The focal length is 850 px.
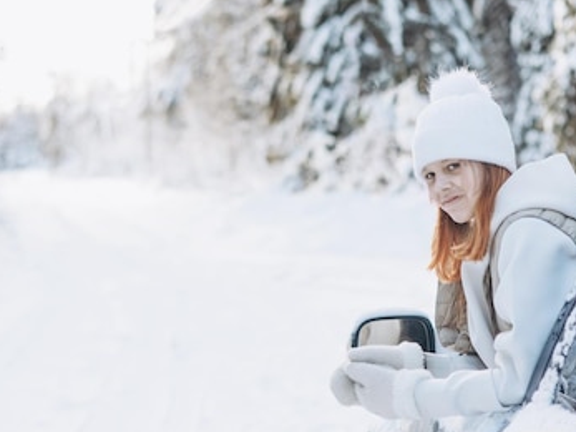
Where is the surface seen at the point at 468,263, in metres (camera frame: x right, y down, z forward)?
(0.52, 0.14, 2.45)

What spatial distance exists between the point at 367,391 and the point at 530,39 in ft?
57.0

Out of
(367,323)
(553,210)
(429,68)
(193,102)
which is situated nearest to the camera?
(553,210)

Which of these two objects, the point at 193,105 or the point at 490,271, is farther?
the point at 193,105

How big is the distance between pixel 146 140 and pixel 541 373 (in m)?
58.2

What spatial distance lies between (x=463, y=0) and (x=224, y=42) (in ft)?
31.0

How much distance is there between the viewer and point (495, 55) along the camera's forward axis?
20698 millimetres

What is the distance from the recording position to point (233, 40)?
2520 cm

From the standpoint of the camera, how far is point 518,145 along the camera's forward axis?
1948 centimetres

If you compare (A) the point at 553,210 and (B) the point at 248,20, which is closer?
(A) the point at 553,210

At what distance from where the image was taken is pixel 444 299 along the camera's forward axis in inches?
113

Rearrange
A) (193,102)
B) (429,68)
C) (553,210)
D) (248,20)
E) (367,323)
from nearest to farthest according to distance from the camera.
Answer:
(553,210), (367,323), (429,68), (248,20), (193,102)

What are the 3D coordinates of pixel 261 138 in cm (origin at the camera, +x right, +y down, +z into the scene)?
(-83, -242, 2669)

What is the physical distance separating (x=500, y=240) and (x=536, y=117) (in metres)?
17.7

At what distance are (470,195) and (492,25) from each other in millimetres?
18915

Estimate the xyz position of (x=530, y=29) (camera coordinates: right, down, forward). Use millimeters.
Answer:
(5196, -4003, 18147)

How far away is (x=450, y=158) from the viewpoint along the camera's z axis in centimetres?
250

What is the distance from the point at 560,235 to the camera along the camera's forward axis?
212cm

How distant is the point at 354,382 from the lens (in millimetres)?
2491

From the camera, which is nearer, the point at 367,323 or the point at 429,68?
the point at 367,323

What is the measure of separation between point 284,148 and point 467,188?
725 inches

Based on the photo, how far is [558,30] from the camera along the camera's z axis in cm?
1217

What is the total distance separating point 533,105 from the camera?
18926 mm
